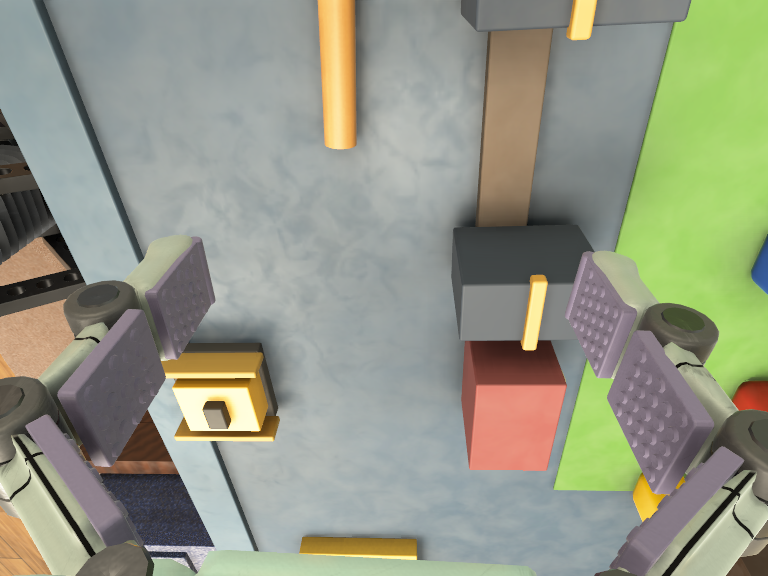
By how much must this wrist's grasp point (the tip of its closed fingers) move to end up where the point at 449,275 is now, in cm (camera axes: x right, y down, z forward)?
(5.8, -0.7, 29.2)

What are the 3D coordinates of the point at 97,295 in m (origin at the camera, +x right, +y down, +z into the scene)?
(-0.065, 0.002, 0.108)

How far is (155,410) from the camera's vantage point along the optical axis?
1.782 feet

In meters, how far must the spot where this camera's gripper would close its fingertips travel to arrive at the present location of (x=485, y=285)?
0.190

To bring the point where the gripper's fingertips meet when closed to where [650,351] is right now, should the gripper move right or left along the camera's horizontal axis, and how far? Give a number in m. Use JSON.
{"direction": "right", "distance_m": 0.053}

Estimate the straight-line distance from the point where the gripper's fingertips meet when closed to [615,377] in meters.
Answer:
0.065

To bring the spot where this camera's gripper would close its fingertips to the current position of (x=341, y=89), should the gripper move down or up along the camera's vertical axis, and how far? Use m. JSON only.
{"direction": "up", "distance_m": 0.131}

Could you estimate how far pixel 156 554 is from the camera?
1241 millimetres

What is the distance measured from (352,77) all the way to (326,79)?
18 mm

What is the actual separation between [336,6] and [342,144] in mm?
86

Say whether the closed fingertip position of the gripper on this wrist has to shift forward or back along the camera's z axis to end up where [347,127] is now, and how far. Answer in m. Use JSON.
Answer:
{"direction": "forward", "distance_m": 0.199}

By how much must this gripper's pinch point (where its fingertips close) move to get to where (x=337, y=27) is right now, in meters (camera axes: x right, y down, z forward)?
(-0.031, -0.162, 0.162)

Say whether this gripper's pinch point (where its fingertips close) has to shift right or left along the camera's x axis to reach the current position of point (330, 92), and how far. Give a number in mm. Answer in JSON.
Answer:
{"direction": "left", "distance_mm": 38}

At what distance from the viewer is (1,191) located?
0.631 meters

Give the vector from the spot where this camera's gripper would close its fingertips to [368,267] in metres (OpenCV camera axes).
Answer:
(-0.016, -0.015, 0.292)

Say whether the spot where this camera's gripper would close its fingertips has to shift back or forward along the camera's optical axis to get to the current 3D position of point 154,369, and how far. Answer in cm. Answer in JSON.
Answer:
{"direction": "back", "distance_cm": 2.7}

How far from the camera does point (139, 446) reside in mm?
1407

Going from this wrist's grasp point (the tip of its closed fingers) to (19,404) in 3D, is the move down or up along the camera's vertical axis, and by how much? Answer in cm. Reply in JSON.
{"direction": "down", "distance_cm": 2.4}

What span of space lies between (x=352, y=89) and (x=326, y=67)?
2.2 cm

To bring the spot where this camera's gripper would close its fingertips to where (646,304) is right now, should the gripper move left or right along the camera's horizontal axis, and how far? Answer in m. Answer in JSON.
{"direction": "right", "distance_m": 0.059}
